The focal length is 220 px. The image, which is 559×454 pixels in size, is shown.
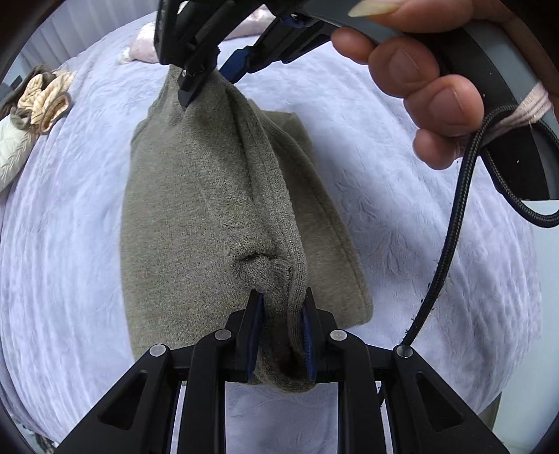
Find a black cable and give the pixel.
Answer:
(451,224)

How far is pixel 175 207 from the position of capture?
15.0cm

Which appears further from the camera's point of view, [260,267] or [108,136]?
[108,136]

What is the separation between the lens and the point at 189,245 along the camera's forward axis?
139 mm

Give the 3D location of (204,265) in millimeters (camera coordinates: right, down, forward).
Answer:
(-49, 18, 132)

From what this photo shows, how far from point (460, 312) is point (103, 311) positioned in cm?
46.4

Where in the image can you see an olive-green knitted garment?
(210, 210)

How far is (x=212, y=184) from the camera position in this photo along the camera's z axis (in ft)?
0.413

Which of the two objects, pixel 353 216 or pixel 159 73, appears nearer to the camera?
pixel 353 216

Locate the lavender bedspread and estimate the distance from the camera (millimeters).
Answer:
(402, 210), 230 millimeters

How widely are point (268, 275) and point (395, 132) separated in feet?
0.984

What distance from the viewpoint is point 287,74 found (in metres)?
0.292

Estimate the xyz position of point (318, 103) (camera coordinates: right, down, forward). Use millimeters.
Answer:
(56, -203, 276)

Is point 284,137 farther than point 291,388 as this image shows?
Yes

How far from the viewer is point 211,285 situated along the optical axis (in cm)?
12.7

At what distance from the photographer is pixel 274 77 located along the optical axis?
29.0 centimetres

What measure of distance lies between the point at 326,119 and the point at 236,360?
0.303m

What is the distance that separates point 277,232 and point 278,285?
0.028 metres

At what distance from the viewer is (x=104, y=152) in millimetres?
266

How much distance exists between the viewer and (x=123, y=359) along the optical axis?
0.591 ft
